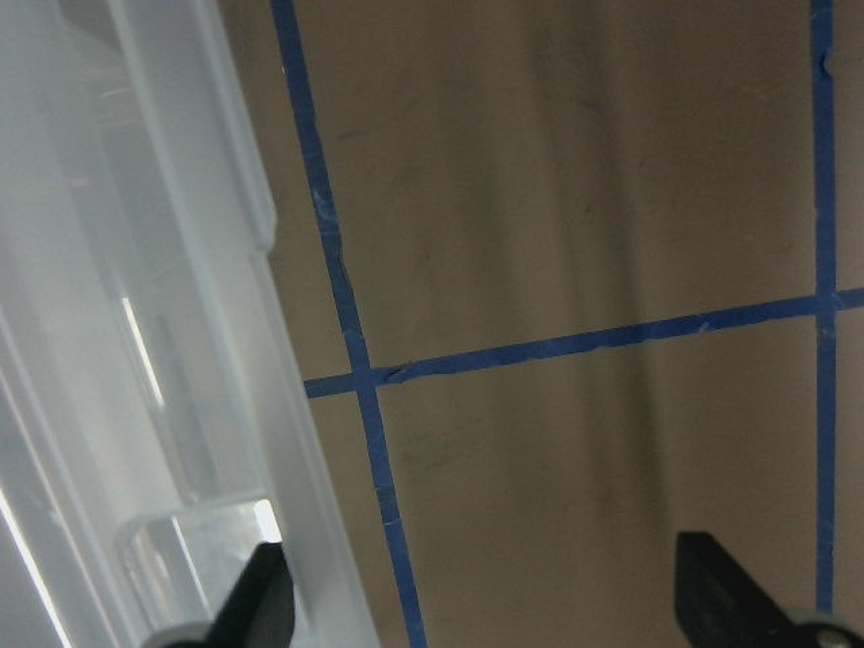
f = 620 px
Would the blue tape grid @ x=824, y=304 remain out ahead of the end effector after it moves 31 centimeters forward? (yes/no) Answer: No
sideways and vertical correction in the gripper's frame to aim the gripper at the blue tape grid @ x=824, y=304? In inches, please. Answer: Right 7.2 inches, up 2.1 inches
